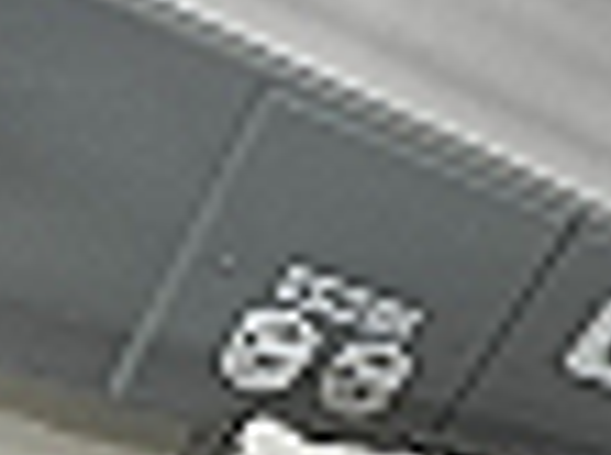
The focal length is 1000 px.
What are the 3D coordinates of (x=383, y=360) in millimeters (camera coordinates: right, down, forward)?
(27, 47, 350)

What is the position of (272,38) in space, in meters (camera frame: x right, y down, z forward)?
(-0.011, -0.060, 0.330)

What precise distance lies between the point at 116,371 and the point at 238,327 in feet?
0.138

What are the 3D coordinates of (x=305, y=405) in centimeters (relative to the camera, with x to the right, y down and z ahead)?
(0.0, 6.3, 34.9)

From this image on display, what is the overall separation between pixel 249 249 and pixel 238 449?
0.103 m

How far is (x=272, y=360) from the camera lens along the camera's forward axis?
0.335 meters

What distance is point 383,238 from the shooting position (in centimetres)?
32.7

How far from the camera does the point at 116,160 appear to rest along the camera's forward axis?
0.944ft

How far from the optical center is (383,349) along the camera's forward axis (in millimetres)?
348

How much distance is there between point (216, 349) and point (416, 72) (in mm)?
119

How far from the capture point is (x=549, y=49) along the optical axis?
14.34 inches

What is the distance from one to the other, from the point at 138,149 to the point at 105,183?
0.014 meters

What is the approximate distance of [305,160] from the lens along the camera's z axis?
12.06 inches

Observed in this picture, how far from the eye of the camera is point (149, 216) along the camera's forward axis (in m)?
0.299

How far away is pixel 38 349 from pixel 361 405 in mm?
117

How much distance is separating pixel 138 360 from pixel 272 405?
0.053m

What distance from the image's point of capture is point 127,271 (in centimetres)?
30.5

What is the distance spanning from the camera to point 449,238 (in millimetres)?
336
